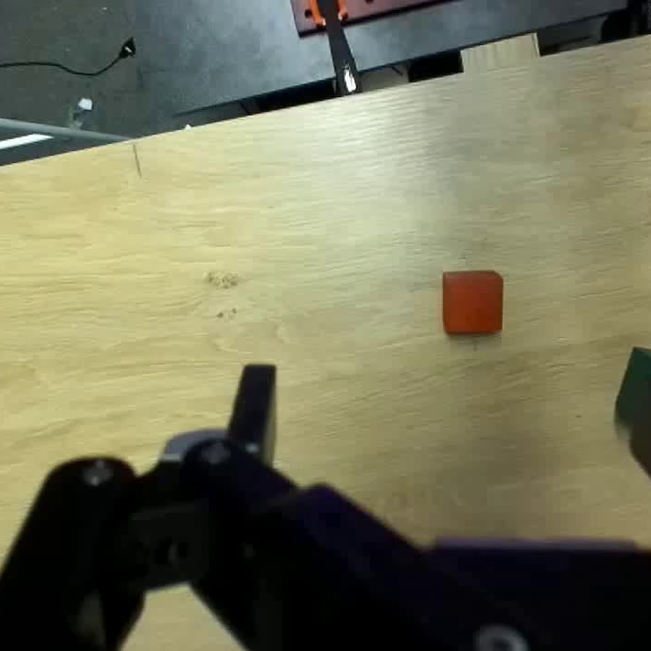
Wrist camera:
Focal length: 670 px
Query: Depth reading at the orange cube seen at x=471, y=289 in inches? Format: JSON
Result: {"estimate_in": 19.9}
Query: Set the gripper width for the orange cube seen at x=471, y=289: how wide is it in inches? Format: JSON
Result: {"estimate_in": 1.7}
